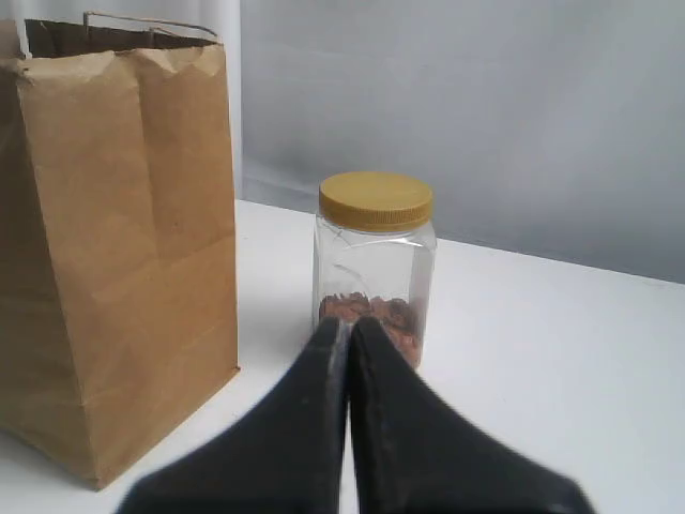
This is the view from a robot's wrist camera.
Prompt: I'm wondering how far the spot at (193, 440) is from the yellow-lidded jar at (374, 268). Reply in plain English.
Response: Somewhere around 7.3 in.

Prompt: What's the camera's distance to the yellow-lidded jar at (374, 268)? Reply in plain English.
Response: Roughly 16.2 in.

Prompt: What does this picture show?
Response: A brown paper bag and a clear jar with a yellow-brown lid stand on a white surface, with dark gripper fingers in the foreground.

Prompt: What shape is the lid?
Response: Round, like a disc

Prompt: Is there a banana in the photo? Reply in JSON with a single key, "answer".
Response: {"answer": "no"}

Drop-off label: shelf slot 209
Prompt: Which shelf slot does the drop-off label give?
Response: The label gives shelf slot 209.

